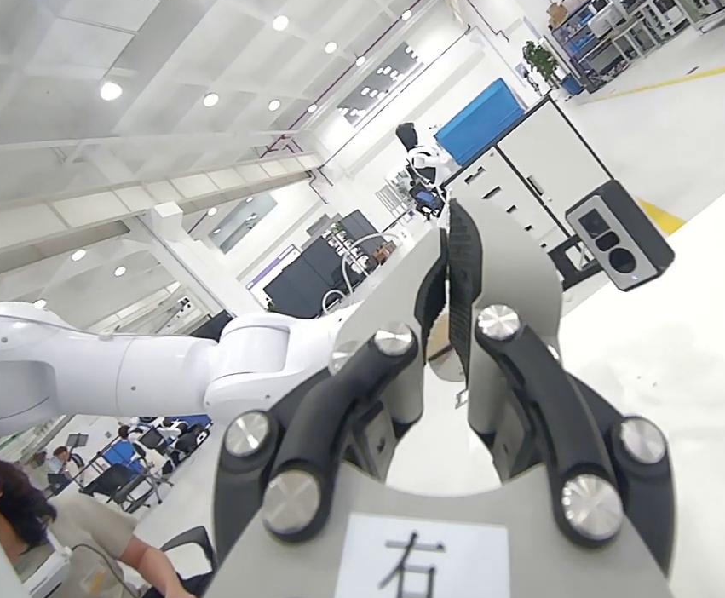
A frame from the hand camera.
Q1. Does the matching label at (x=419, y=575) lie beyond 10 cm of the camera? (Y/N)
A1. N.

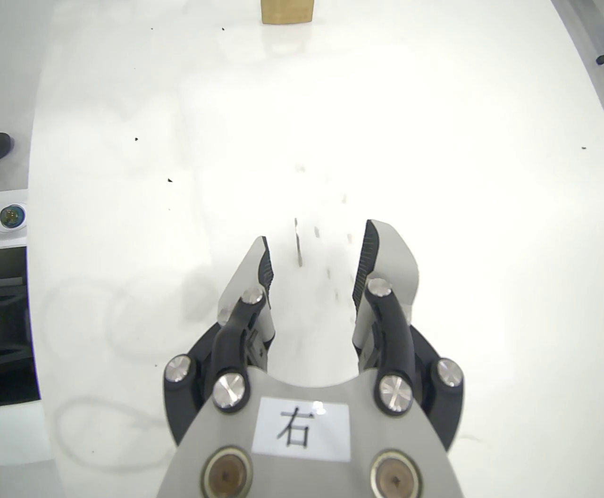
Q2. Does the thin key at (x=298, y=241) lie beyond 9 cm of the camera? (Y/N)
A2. Y.

